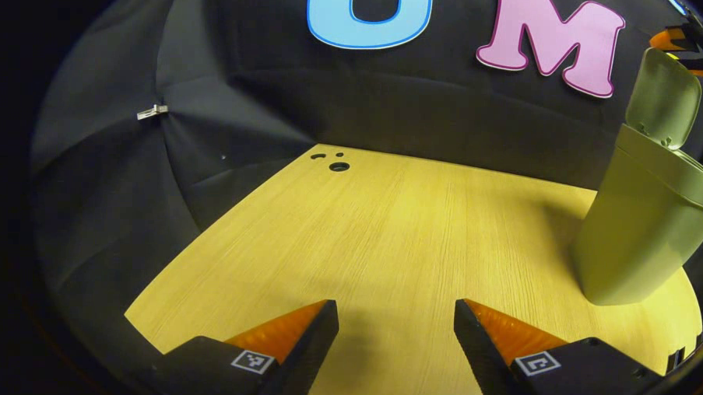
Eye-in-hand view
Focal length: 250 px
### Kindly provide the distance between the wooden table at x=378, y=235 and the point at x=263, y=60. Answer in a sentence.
The wooden table at x=378, y=235 and the point at x=263, y=60 are 59.3 cm apart.

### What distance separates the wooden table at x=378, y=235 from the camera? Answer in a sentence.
The range from the camera to the wooden table at x=378, y=235 is 42.4 cm.

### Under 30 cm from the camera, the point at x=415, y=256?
No

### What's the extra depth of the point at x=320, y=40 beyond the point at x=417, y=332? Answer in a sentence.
The range offset of the point at x=320, y=40 beyond the point at x=417, y=332 is 22.7 cm.

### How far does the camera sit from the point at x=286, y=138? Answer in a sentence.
In this image, the depth of the point at x=286, y=138 is roughly 72.0 cm.

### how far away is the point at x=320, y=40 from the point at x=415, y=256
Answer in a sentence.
A string stretched from the point at x=415, y=256 to the point at x=320, y=40 would measure 57.7 cm.

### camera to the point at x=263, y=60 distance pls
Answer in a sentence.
The point at x=263, y=60 sits 55.6 cm from the camera.

